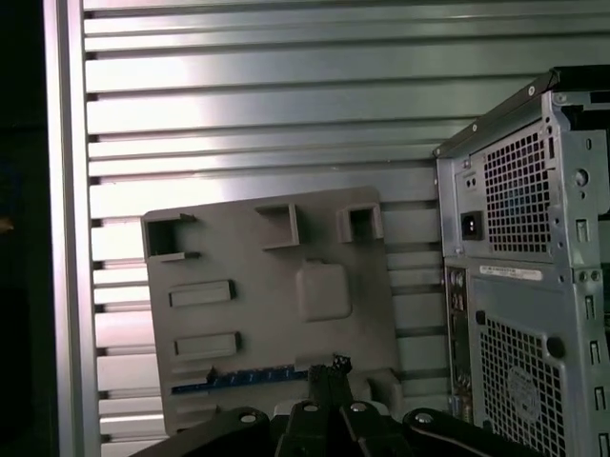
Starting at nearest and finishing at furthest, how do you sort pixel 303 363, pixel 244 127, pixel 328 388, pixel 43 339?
pixel 328 388
pixel 303 363
pixel 244 127
pixel 43 339

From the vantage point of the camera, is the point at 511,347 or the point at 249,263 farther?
the point at 249,263

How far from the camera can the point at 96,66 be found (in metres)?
0.356

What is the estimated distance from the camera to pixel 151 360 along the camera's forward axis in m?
0.345

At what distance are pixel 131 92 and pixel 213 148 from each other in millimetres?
96

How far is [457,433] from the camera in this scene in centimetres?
10.1

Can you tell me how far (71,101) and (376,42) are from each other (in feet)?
0.967

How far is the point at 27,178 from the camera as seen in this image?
1.158m

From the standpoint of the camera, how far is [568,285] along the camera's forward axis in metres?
0.187

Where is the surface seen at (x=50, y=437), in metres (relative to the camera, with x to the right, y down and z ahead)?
(-0.756, 0.611, 1.118)

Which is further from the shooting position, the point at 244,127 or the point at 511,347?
the point at 244,127

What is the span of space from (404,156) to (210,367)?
26.5 centimetres

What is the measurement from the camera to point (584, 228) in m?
0.187

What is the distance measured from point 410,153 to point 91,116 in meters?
0.304

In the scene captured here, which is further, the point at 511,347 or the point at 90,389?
the point at 90,389

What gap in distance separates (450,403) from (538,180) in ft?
0.738

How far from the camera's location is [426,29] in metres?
0.361

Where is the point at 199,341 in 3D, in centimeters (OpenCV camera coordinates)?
(-9.2, 9.5, 33.3)

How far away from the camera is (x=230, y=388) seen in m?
0.340

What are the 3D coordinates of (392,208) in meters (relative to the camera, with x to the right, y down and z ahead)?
(0.084, -0.023, 0.357)

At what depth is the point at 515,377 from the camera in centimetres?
23.9

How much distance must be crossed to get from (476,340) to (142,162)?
1.073 ft

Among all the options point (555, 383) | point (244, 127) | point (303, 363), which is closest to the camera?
point (555, 383)
